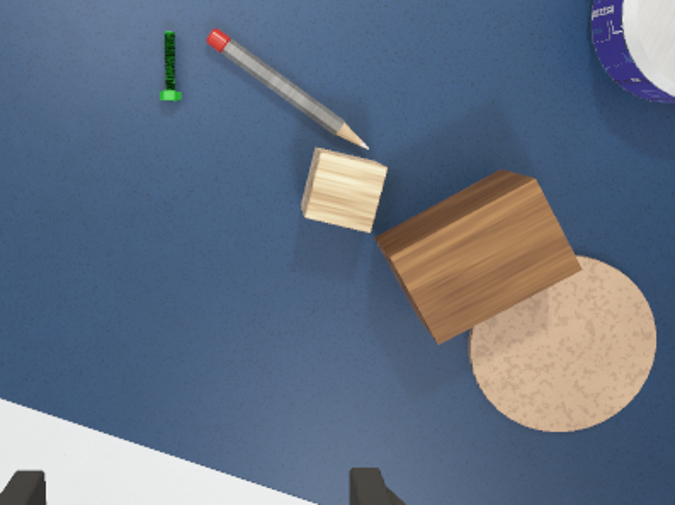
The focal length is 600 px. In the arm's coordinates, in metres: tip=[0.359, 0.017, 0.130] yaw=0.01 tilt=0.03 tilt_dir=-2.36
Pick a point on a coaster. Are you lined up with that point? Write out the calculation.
Coaster: at (567, 351)
Spot straight below the gripper: (241, 240)
Gap right in the picture ≈ 0.176 m
Gap up in the picture ≈ -0.060 m
Picture right, in the arm's axes = (cos(yaw), sin(yaw)) = (cos(0.01), sin(0.01)) = (1.000, 0.010)
Picture up, in the arm's axes = (-sin(yaw), cos(yaw)) = (-0.010, 1.000)
Move = gap right * picture right + gap up * picture up = 0.176 * (1.000, 0.010) + (-0.060) * (-0.010, 1.000) = (0.177, -0.058) m
New position = tip + move = (0.359, 0.017) + (0.177, -0.058) = (0.536, -0.041) m
Distance to move = sqrt(0.177^2 + (-0.058)^2) = 0.186 m
Lined up (within 0.02 m)? 0.186 >= 0.02, so no
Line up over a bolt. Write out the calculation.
Bolt: at (169, 68)
Spot straight below the gripper: (241, 240)
Gap right in the picture ≈ -0.035 m
Gap up in the picture ≈ 0.090 m
Picture right, in the arm's axes = (cos(yaw), sin(yaw)) = (cos(0.01), sin(0.01)) = (1.000, 0.010)
Picture up, in the arm's axes = (-sin(yaw), cos(yaw)) = (-0.010, 1.000)
Move = gap right * picture right + gap up * picture up = -0.035 * (1.000, 0.010) + 0.090 * (-0.010, 1.000) = (-0.036, 0.090) m
New position = tip + move = (0.359, 0.017) + (-0.036, 0.090) = (0.323, 0.107) m
Distance to move = sqrt((-0.036)^2 + 0.090^2) = 0.097 m
Lined up to begin with (within 0.02 m)? 0.097 >= 0.02, so no
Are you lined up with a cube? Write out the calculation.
Cube: at (342, 189)
Spot straight below the gripper: (241, 240)
Gap right in the picture ≈ 0.050 m
Gap up in the picture ≈ 0.032 m
Picture right, in the arm's axes = (cos(yaw), sin(yaw)) = (cos(0.01), sin(0.01)) = (1.000, 0.010)
Picture up, in the arm's axes = (-sin(yaw), cos(yaw)) = (-0.010, 1.000)
Move = gap right * picture right + gap up * picture up = 0.050 * (1.000, 0.010) + 0.032 * (-0.010, 1.000) = (0.050, 0.033) m
New position = tip + move = (0.359, 0.017) + (0.050, 0.033) = (0.409, 0.050) m
Distance to move = sqrt(0.050^2 + 0.033^2) = 0.060 m
Lined up (within 0.02 m)? 0.060 >= 0.02, so no
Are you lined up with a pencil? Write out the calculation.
Pencil: at (281, 85)
Spot straight below the gripper: (241, 240)
Gap right in the picture ≈ 0.022 m
Gap up in the picture ≈ 0.082 m
Picture right, in the arm's axes = (cos(yaw), sin(yaw)) = (cos(0.01), sin(0.01)) = (1.000, 0.010)
Picture up, in the arm's axes = (-sin(yaw), cos(yaw)) = (-0.010, 1.000)
Move = gap right * picture right + gap up * picture up = 0.022 * (1.000, 0.010) + 0.082 * (-0.010, 1.000) = (0.021, 0.082) m
New position = tip + move = (0.359, 0.017) + (0.021, 0.082) = (0.380, 0.099) m
Distance to move = sqrt(0.021^2 + 0.082^2) = 0.085 m
Lined up (within 0.02 m)? 0.085 >= 0.02, so no
